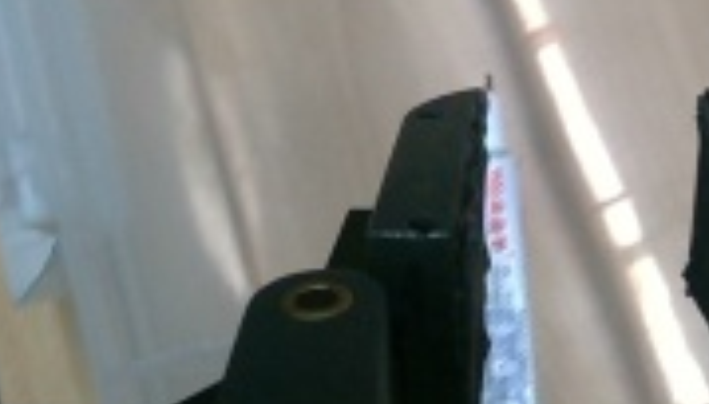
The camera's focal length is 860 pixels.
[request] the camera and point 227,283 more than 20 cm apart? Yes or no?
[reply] Yes.
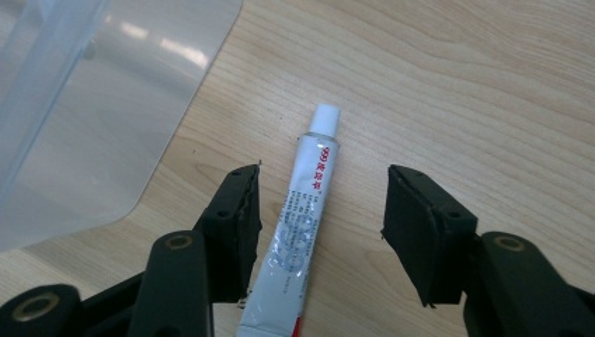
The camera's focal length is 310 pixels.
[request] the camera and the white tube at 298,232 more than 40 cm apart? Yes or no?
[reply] No.
